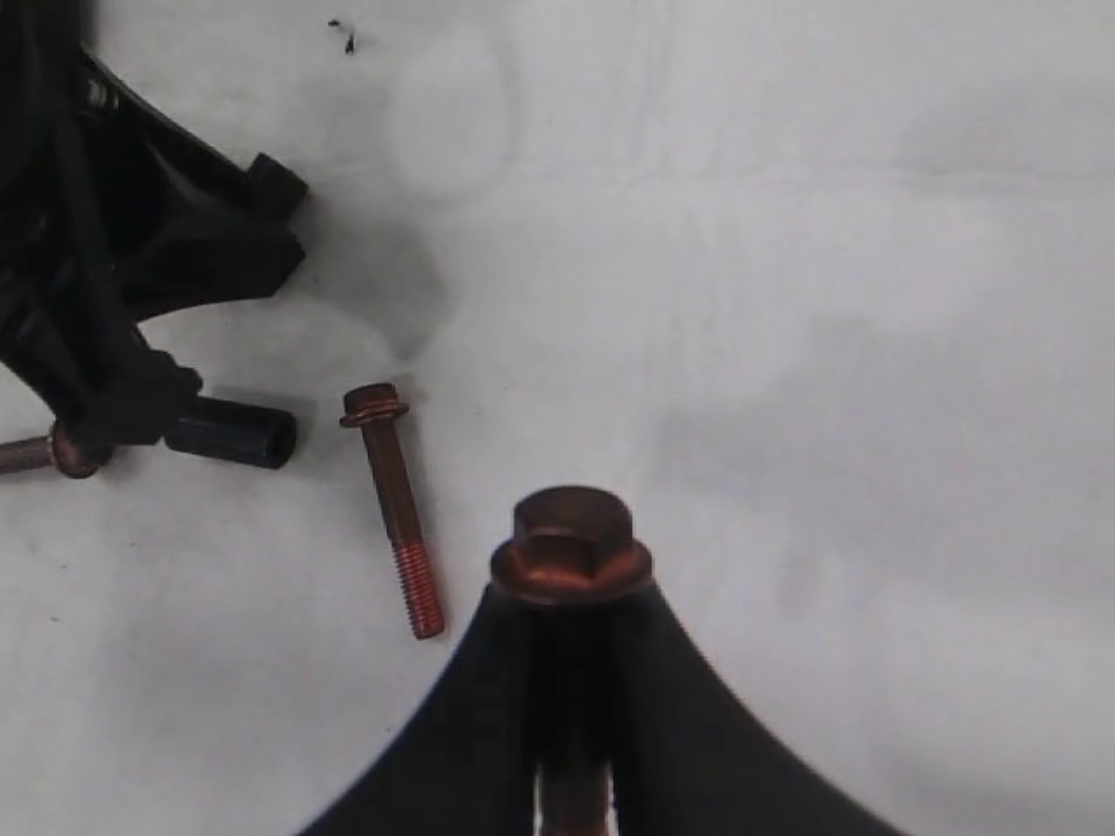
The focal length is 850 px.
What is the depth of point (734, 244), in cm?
25.9
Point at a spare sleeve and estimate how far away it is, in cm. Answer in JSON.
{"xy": [232, 434], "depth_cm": 25.6}
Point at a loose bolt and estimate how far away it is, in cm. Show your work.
Pixel: (396, 505)
Edge pixels: (364, 387), (445, 621)
Size in pixels = √((445 − 364)² + (621 − 387)²) = 248 px
Actual size ≈ 7.3 cm
Depth = focal length × actual size ÷ size in pixels = 850 × 7.3 ÷ 248 = 25.0 cm
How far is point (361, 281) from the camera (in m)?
0.27
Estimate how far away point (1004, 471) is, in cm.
23.9
